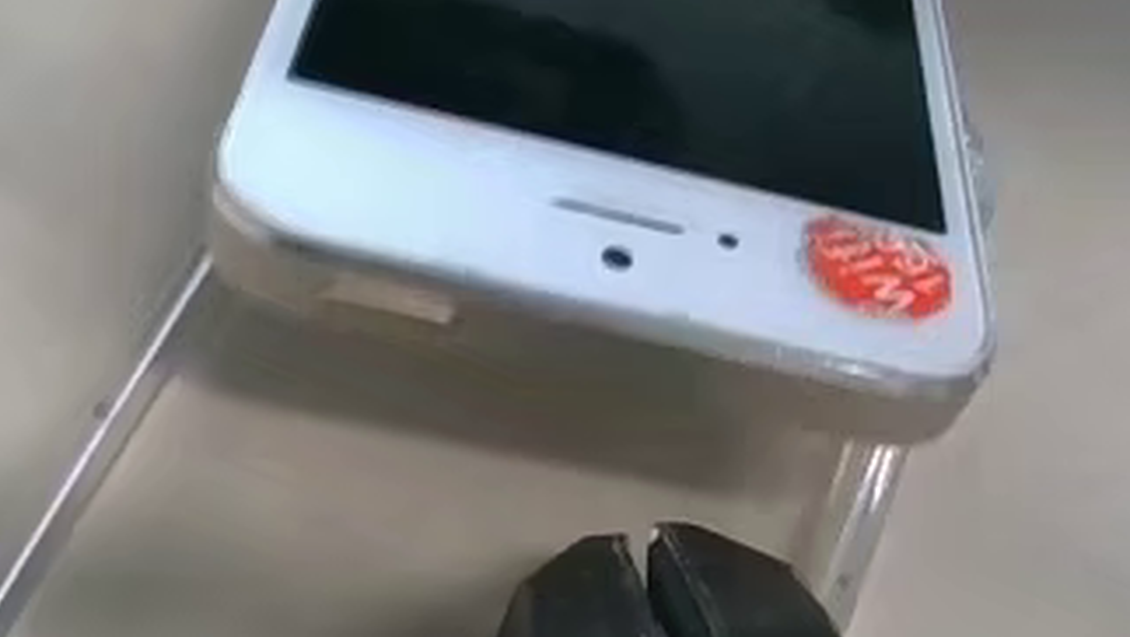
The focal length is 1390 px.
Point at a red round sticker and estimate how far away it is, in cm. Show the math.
Position in the image: (883, 271)
Opposite edges: (810, 252), (951, 293)
Apparent span = sqrt((951 - 810)^2 + (293 - 252)^2) = 147 px
Real span ≈ 1.0 cm
Depth = focal length * real span / apparent span = 1390 * 1.0 / 147 = 9.5 cm
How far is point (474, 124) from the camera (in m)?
0.097
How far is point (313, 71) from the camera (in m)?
0.097
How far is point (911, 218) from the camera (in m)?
0.100
